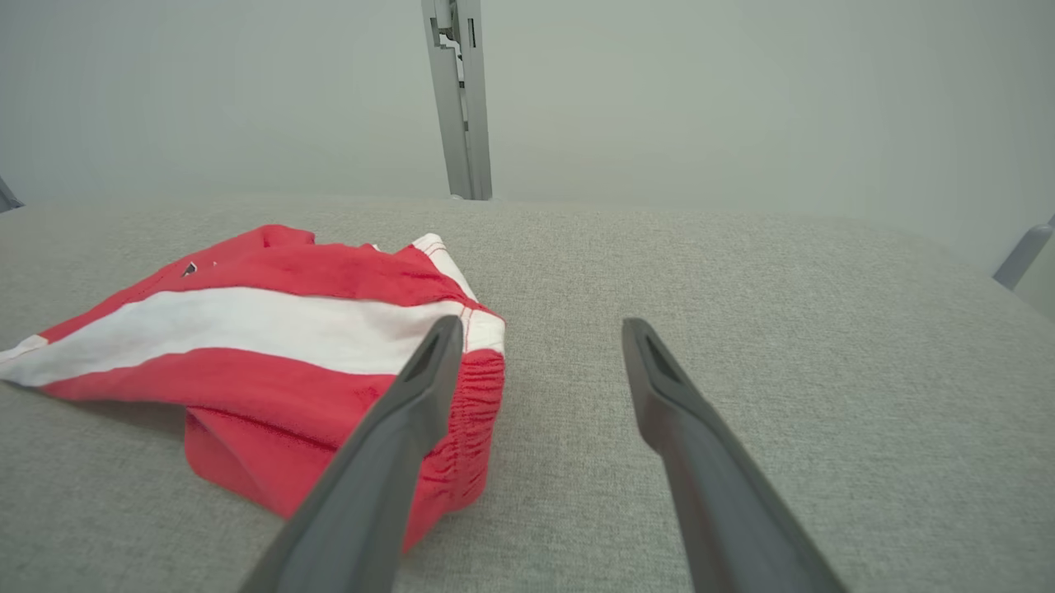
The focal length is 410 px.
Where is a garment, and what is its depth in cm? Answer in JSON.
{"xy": [265, 336], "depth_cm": 16.1}
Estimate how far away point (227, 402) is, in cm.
13.8
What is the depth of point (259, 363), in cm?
15.0
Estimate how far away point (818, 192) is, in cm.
63.1
